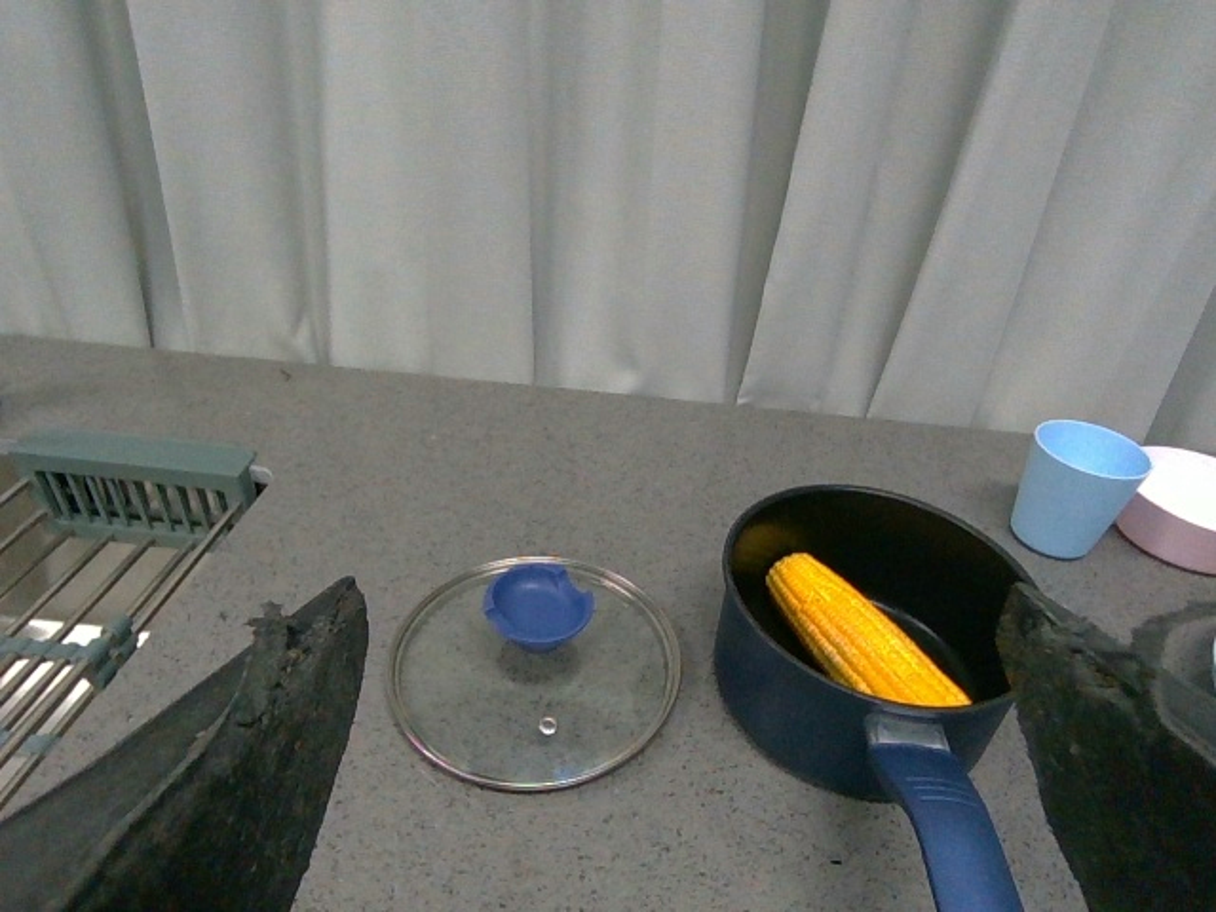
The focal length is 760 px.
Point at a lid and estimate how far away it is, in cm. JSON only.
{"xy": [456, 694], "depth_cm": 42.5}
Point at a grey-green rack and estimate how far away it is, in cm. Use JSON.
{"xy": [114, 504], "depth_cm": 63.3}
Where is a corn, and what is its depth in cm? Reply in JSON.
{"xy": [865, 627], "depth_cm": 40.1}
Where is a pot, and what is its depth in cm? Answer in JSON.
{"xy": [798, 703], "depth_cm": 36.4}
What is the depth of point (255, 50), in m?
0.60
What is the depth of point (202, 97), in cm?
61.4
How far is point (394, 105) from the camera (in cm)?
61.2
